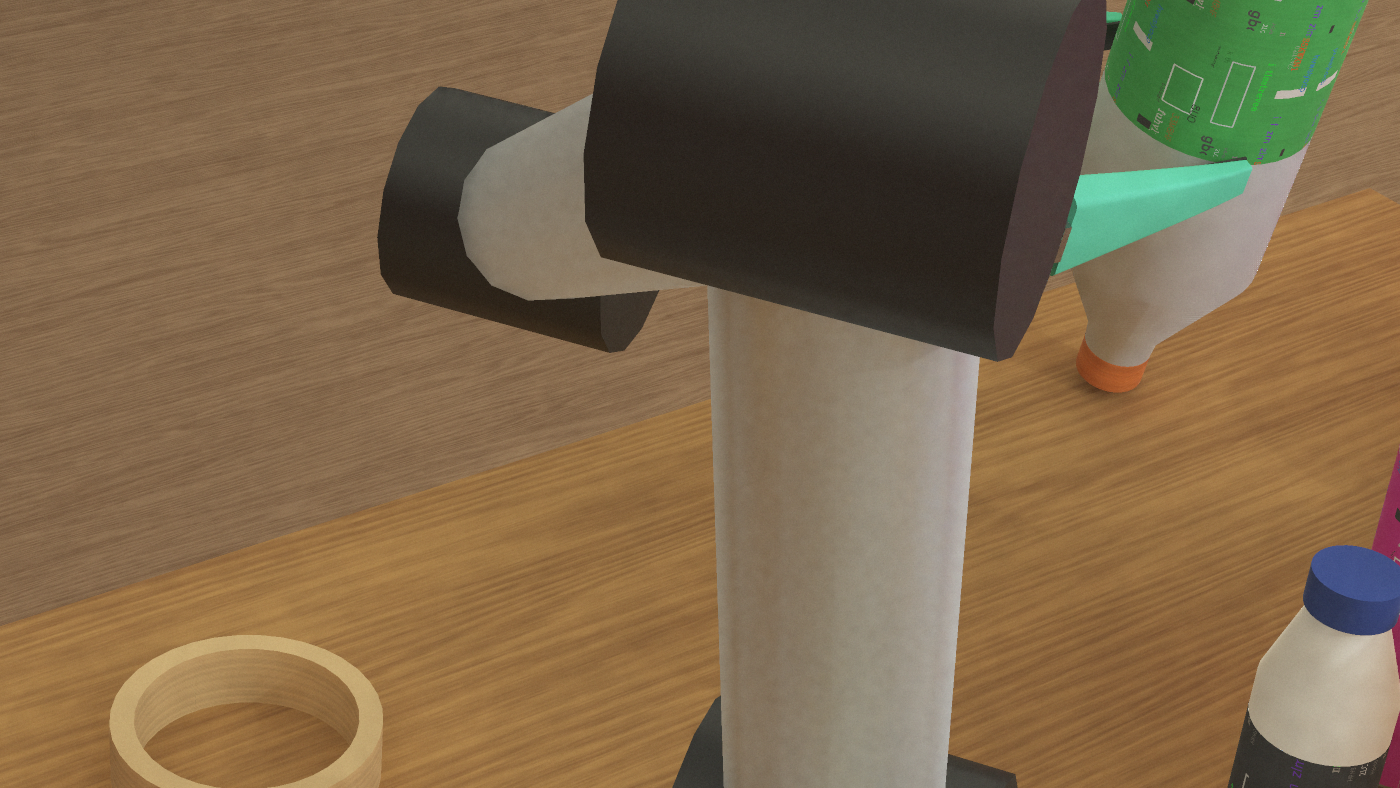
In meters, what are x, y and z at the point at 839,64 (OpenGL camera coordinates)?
(0.026, 0.063, -0.527)

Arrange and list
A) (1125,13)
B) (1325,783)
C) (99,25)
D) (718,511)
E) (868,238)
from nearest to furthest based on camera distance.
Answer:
(868,238)
(718,511)
(1325,783)
(1125,13)
(99,25)

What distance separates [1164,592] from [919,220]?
0.605 m

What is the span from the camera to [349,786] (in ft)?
3.049

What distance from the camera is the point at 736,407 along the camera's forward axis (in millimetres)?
606

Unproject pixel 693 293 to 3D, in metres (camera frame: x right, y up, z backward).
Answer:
(-0.006, 0.094, -2.600)

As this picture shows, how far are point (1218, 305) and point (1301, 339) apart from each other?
14.5 cm

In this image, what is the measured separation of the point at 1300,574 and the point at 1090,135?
7.78 inches

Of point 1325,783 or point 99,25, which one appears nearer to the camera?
point 1325,783

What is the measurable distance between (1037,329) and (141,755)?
509 mm

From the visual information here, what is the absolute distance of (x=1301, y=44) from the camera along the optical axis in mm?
1054

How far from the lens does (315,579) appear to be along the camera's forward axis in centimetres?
105.8

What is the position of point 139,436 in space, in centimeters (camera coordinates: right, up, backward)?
(-46.7, -3.5, -231.1)

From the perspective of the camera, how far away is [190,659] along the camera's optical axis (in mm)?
971

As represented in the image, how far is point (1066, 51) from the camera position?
0.532 metres

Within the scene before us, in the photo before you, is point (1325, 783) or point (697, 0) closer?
point (697, 0)

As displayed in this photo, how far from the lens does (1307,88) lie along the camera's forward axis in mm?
1074

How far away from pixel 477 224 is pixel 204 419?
1.462 metres

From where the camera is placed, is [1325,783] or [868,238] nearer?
[868,238]

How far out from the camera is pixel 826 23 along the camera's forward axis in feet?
1.737

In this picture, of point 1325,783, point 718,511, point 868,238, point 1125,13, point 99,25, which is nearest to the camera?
point 868,238

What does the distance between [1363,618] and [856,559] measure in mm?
286

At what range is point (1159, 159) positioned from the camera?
1100mm
